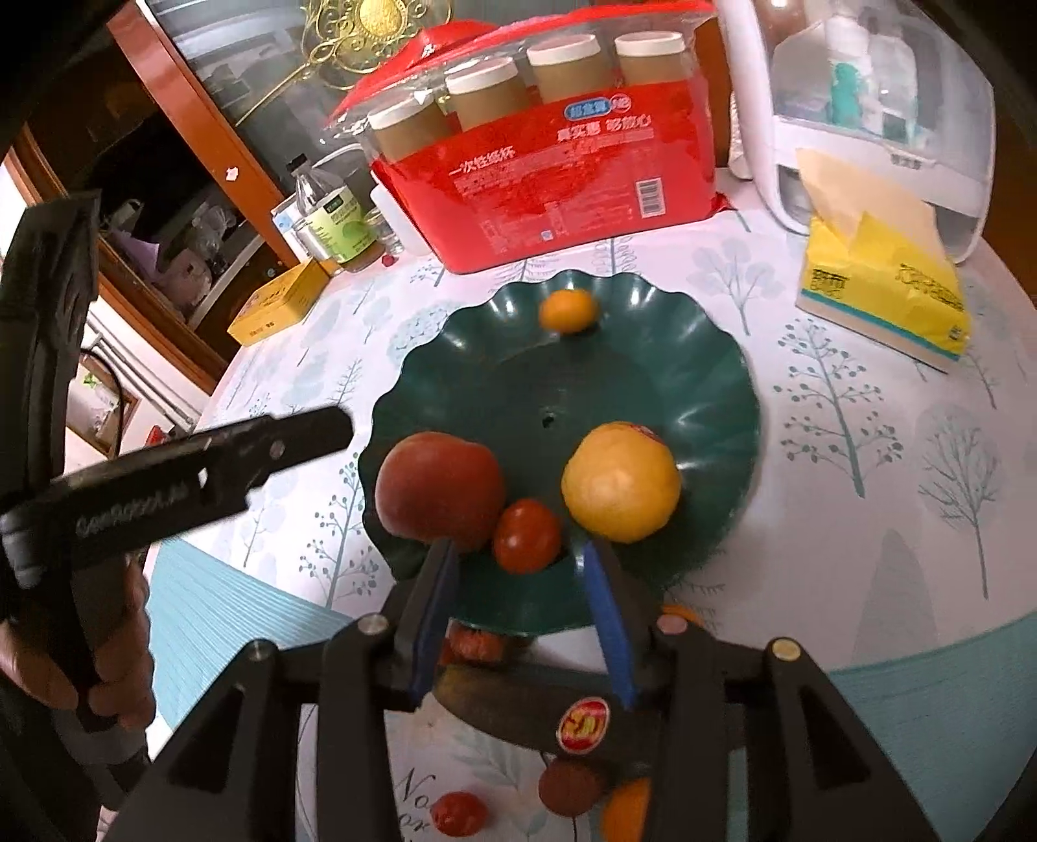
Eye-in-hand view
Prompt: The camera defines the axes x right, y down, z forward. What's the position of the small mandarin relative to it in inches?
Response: (1.2, -3.4, 9.5)

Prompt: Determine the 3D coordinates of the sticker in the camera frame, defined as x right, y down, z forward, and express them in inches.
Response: (1.0, 4.3, 4.9)

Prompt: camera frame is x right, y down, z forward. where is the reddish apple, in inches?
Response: (-1.4, 0.7, 6.8)

